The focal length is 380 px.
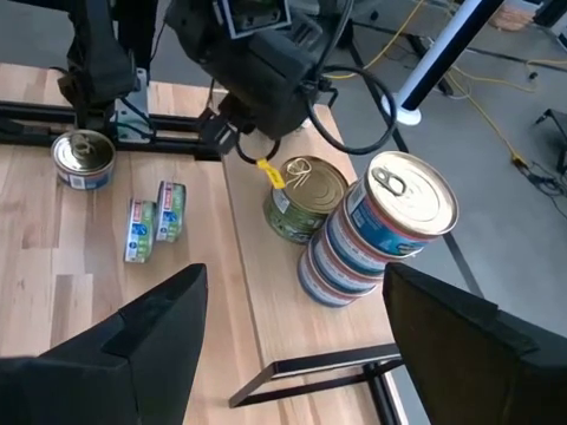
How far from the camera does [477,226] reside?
2.234m

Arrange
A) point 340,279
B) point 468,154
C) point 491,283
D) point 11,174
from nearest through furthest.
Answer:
point 340,279
point 11,174
point 491,283
point 468,154

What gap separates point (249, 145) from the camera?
497 mm

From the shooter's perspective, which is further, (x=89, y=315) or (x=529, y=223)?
(x=529, y=223)

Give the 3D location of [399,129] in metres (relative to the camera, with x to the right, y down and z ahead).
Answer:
(0.755, -0.543, 2.531)

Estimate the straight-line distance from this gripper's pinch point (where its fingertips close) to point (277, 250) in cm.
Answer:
33.5

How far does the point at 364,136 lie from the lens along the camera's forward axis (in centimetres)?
235.4

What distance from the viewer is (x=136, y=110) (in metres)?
0.651

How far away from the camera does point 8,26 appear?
1.916m

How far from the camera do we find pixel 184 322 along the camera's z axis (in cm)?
8.2

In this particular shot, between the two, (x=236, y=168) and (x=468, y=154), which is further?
(x=468, y=154)

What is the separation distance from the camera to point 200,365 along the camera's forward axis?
482 millimetres

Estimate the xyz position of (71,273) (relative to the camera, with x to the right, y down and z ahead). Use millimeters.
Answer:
(-278, 80, 486)

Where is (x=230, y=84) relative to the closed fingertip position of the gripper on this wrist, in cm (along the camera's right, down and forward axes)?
(-5.1, -13.0, 22.2)

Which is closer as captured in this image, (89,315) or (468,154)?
(89,315)

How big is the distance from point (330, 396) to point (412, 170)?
0.341 metres

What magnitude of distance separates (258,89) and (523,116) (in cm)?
360.6

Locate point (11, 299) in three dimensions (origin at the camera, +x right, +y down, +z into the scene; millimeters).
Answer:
(-330, 105, 443)

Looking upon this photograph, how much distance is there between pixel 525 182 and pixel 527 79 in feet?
5.270

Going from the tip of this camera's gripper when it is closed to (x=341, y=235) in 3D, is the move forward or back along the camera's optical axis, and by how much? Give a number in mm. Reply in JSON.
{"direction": "forward", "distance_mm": 242}

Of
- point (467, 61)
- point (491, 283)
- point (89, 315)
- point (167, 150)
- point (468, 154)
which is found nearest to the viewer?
point (89, 315)

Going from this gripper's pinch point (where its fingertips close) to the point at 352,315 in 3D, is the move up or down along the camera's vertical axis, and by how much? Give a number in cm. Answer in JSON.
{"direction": "down", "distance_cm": 9.7}

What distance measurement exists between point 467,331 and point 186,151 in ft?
2.097

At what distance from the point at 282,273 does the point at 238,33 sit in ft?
0.817

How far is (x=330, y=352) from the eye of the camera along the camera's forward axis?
0.364 metres

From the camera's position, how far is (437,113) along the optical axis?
2802mm

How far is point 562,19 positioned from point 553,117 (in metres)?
2.423
